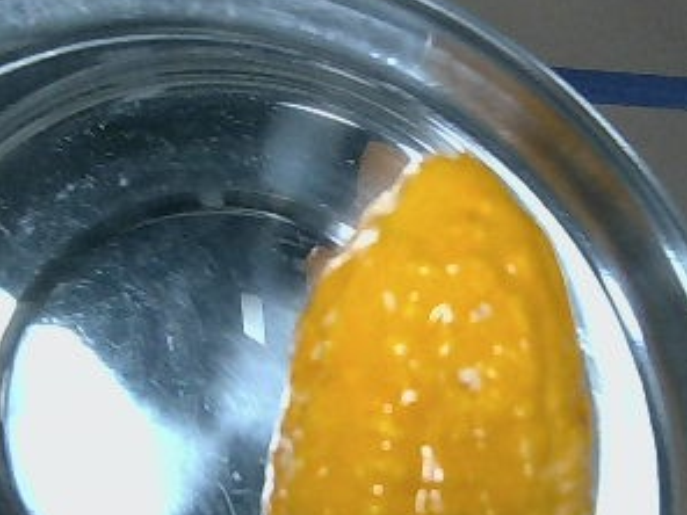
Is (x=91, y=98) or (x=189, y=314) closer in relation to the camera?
(x=91, y=98)

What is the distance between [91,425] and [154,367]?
0.084 ft

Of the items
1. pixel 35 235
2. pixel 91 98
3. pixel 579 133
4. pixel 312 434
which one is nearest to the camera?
pixel 312 434

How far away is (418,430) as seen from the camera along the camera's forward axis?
5.38 inches

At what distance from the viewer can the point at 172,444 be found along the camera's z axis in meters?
0.313

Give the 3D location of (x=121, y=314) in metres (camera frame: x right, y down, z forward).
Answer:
(-0.064, 0.016, 0.309)

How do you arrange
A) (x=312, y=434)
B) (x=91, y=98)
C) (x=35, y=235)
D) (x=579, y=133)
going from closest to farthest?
(x=312, y=434) < (x=579, y=133) < (x=91, y=98) < (x=35, y=235)

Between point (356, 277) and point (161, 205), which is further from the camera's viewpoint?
point (161, 205)

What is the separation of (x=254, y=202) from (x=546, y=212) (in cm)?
10.1

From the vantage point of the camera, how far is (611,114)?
0.335 m

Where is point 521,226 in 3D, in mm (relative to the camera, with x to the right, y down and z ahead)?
(26, -5, 154)

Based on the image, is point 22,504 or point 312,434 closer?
point 312,434

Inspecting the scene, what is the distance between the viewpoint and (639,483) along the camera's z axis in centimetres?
23.0

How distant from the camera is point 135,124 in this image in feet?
0.917

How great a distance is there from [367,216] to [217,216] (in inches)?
5.73

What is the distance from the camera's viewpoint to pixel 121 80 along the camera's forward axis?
0.851ft

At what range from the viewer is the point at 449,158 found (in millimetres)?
164

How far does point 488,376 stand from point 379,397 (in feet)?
0.048

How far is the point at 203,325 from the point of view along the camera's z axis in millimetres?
308

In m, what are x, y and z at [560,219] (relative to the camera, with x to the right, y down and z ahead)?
(0.045, -0.008, 0.221)

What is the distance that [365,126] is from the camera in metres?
0.266

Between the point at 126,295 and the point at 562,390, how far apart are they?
0.614 feet

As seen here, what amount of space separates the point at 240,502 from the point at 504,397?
0.620 feet
